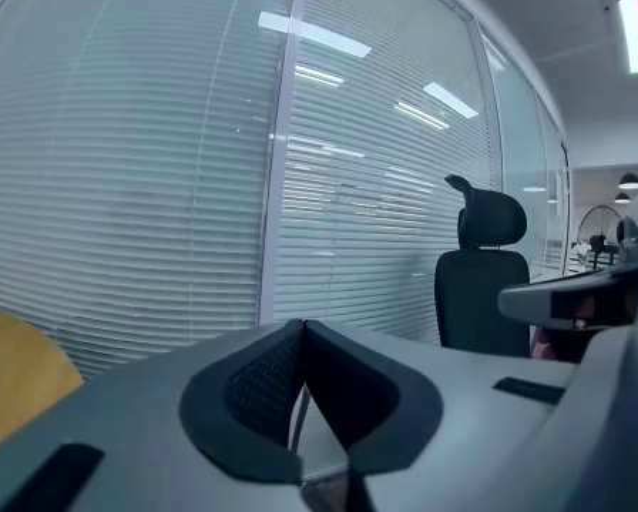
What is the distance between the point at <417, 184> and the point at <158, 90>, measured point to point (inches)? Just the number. 28.0
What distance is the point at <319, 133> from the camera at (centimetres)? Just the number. 44.4
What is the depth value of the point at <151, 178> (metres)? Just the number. 0.326
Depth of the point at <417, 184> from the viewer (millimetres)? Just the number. 595
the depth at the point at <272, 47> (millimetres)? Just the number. 354
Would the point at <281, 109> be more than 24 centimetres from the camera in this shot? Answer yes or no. yes
